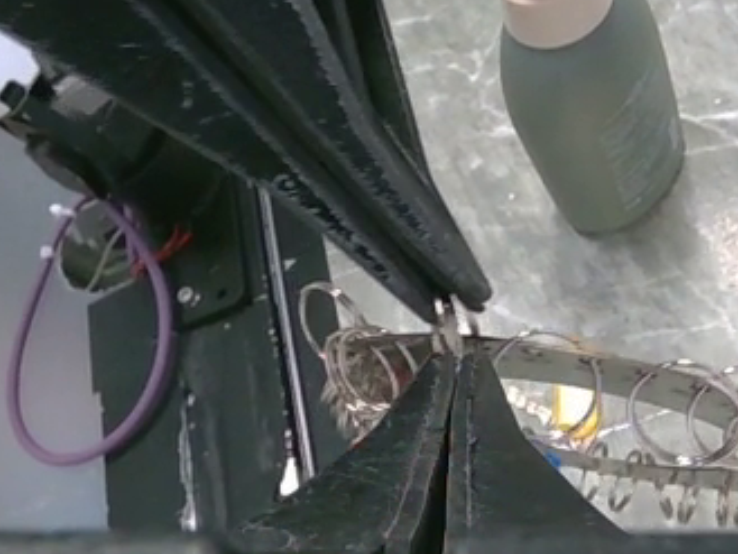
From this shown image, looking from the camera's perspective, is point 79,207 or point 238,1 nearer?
point 238,1

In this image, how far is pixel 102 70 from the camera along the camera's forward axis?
0.14 metres

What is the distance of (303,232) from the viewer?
1.831ft

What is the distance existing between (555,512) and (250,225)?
0.50 meters

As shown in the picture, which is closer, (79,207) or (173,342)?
(173,342)

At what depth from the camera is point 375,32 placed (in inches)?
7.30

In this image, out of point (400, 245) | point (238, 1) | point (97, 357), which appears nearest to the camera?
point (238, 1)

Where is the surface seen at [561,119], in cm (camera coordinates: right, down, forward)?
(8.4, -6.9, 37.7)

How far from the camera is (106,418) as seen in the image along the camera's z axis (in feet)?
1.81

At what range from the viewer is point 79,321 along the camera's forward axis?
59.8 centimetres

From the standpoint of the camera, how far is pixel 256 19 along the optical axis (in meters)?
0.14

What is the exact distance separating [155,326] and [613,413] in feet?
0.95

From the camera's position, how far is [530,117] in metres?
0.38

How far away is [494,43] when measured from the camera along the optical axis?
553mm

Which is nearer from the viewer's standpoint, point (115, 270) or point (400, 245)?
point (400, 245)

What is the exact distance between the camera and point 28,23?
13.4cm

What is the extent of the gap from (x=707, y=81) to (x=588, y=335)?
6.40 inches

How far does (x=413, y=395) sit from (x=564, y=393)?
32.6 cm

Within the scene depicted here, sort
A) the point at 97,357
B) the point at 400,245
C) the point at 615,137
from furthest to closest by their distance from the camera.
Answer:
1. the point at 97,357
2. the point at 615,137
3. the point at 400,245

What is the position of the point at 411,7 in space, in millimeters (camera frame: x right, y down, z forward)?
(30, -183, 597)

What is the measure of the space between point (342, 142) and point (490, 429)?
63 millimetres

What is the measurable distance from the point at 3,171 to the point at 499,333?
1.401ft

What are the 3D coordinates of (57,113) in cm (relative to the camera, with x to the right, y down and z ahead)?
(-16.0, -8.5, 48.1)
